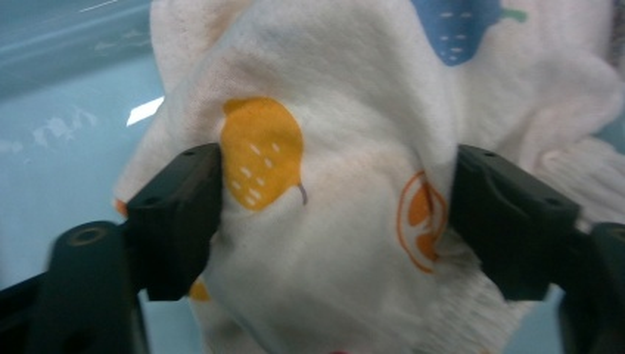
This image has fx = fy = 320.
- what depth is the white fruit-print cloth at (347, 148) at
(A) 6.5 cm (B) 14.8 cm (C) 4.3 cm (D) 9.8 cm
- D
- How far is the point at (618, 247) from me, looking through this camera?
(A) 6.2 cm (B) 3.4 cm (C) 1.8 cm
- A
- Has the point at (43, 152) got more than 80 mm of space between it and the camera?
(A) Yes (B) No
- A
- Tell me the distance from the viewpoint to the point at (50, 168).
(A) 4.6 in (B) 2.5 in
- A
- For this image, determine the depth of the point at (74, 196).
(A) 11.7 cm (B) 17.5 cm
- A
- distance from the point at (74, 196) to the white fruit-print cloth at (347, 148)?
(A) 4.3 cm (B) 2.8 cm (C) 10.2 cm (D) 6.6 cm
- C
